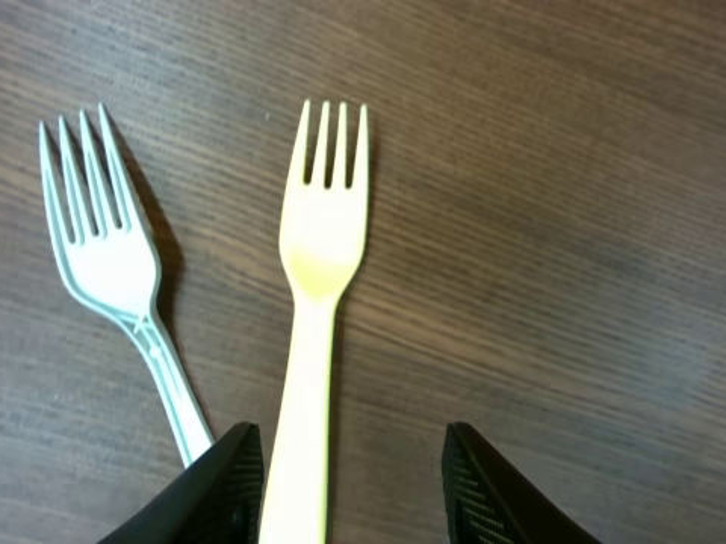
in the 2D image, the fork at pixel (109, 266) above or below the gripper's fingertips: above
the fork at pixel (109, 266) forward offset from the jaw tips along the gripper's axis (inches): 2.2
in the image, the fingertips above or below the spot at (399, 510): above
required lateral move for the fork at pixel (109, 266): left
